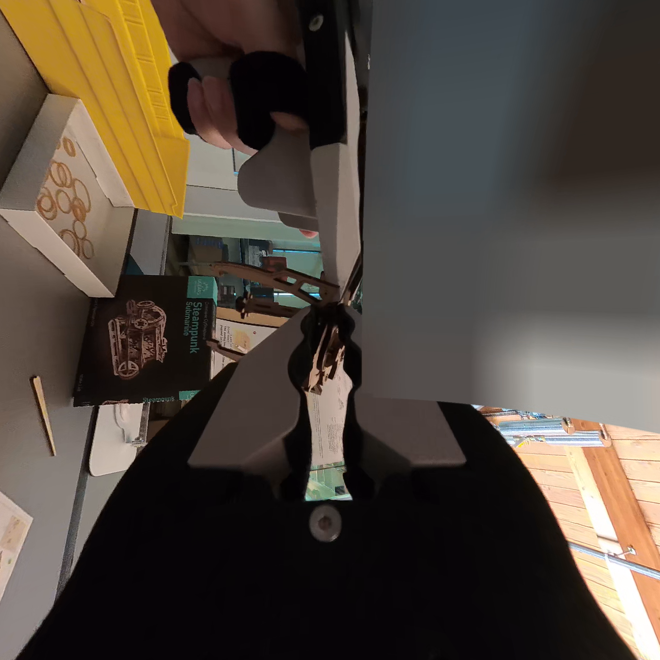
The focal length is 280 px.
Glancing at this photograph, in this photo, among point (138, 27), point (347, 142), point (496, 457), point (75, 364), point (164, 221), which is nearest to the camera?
point (496, 457)

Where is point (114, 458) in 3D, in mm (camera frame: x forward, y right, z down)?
(468, -364, 216)

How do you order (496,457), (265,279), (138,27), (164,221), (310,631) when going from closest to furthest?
(310,631) → (496,457) → (265,279) → (138,27) → (164,221)

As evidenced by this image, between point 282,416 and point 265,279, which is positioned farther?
point 265,279

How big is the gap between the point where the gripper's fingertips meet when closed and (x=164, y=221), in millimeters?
780

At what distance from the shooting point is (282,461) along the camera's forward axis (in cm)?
7.0

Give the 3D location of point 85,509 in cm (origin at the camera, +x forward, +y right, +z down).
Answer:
(39.8, -35.2, 25.8)

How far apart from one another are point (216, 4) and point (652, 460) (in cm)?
291.0

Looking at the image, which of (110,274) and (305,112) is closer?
(305,112)

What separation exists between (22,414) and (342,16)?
43.1 cm

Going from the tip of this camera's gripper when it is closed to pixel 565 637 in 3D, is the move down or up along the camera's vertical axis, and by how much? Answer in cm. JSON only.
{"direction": "down", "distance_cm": 5.6}

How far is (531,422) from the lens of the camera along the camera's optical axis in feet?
6.36

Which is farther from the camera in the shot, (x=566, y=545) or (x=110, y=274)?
(x=110, y=274)

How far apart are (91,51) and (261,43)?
0.34 meters

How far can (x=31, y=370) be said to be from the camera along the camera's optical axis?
0.997 feet

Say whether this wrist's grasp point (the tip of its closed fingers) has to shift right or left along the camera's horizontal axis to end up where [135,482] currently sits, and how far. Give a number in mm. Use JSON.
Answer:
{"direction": "left", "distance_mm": 41}

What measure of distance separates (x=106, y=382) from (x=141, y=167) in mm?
324

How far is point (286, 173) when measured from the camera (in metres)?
0.13

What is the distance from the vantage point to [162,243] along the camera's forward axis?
0.72m

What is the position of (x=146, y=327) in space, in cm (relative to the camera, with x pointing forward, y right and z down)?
(41.6, -27.6, -0.4)

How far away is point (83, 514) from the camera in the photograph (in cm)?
39.3

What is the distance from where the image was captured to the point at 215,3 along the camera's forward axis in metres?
0.12

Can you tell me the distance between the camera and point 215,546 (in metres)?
0.05

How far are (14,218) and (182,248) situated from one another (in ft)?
12.63

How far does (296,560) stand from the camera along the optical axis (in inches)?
1.80

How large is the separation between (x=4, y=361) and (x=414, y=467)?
1.309 feet

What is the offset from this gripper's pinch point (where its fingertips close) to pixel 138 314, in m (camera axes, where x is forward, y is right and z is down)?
(0.267, -0.289, -0.011)
